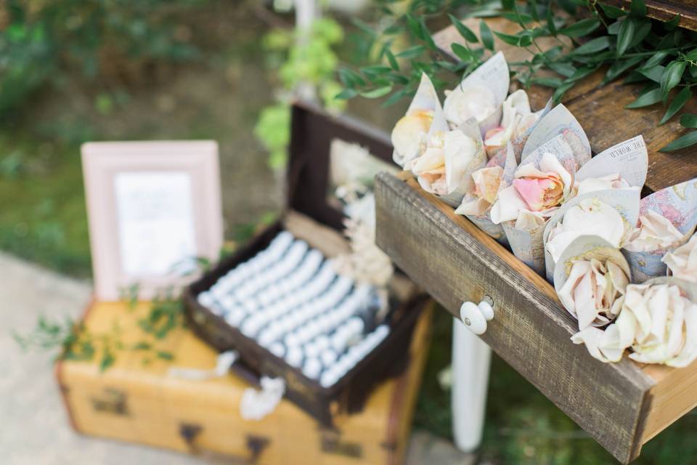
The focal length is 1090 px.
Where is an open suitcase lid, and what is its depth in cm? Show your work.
Position in the image: (316, 166)
Edge pixels: (301, 211), (342, 115)
Span in the image = sqrt((342 - 301)^2 + (211 - 115)^2) = 104 px
Real span: about 15.0 cm
Depth = focal length * real span / span in the image = 1090 * 15.0 / 104 = 157.2 cm
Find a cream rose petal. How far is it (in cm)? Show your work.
Position in the image: (586, 225)
Edge pixels: (547, 239), (621, 215)
Span in the image = sqrt((621 - 547)^2 + (239 - 215)^2) = 78 px
Real span: about 7.3 cm
Depth = focal length * real span / span in the image = 1090 * 7.3 / 78 = 102.0 cm
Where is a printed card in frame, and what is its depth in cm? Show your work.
Position in the image: (150, 212)
Edge pixels: (117, 299), (172, 141)
Span in the image = sqrt((172 - 117)^2 + (299 - 141)^2) = 167 px
Real span: about 25.8 cm
Depth = focal length * real span / span in the image = 1090 * 25.8 / 167 = 168.4 cm
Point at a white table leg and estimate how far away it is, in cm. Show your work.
Position in the image: (468, 385)
Edge pixels: (458, 318), (468, 450)
Span in the image = sqrt((468 - 458)^2 + (450 - 318)^2) = 132 px
Real span: about 18.1 cm
Depth = focal length * real span / span in the image = 1090 * 18.1 / 132 = 149.5 cm
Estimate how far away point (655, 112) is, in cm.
114.2
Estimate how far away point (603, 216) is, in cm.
102.5
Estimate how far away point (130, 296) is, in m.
1.64
